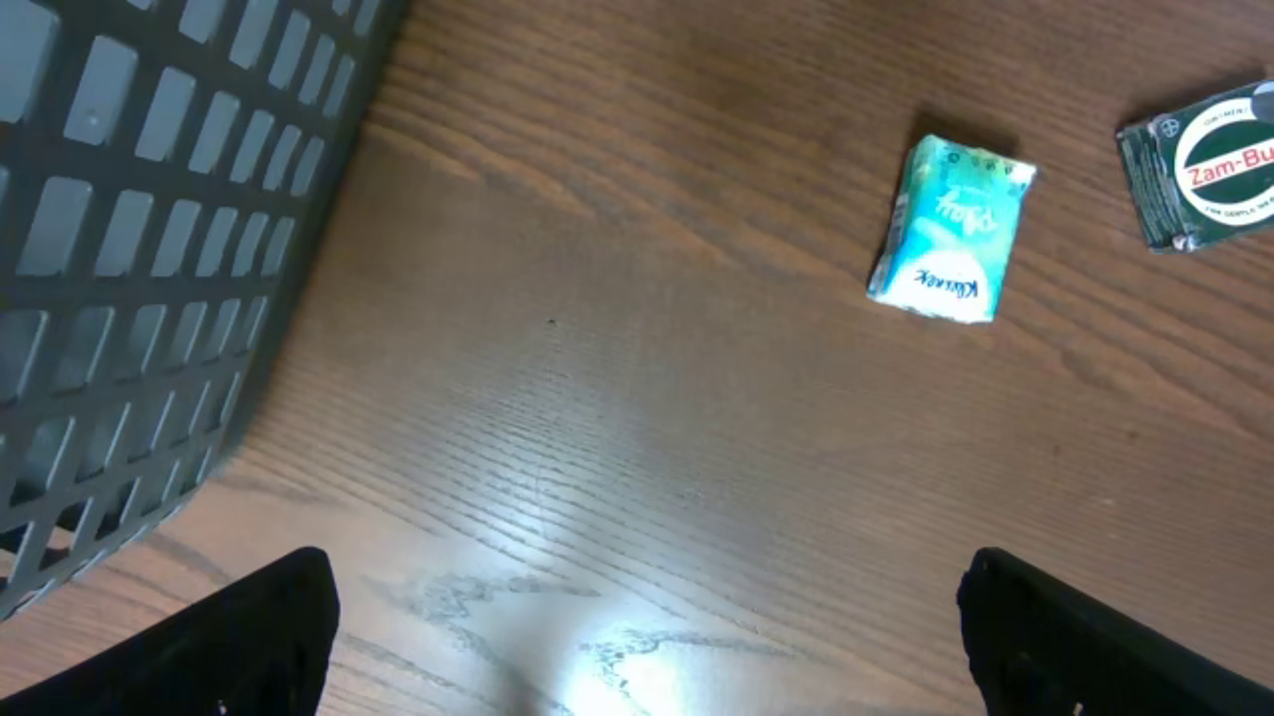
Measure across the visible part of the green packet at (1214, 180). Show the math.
Physical size: about 6.1 cm
Edges: (1192, 106), (1232, 237)
Size in the image = sqrt((1232 - 1192)^2 + (237 - 106)^2) = 137 px
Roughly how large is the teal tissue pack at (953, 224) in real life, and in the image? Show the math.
Physical size: about 7.5 cm
Edges: (927, 315), (976, 149)
Size in the image = sqrt((976 - 927)^2 + (315 - 149)^2) = 173 px
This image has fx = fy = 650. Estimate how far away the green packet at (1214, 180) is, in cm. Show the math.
Distance = focal length * physical size / size in the image = 650 * 6.1 / 137 = 28.9 cm
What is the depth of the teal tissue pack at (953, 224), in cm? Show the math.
Distance = focal length * physical size / size in the image = 650 * 7.5 / 173 = 28.2 cm
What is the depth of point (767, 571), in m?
0.333
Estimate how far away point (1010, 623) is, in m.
0.083
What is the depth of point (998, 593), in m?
0.085
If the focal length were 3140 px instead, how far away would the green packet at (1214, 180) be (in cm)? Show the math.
Distance = focal length * physical size / size in the image = 3140 * 6.1 / 137 = 139.8 cm
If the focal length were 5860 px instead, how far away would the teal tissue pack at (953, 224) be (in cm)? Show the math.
Distance = focal length * physical size / size in the image = 5860 * 7.5 / 173 = 254.0 cm
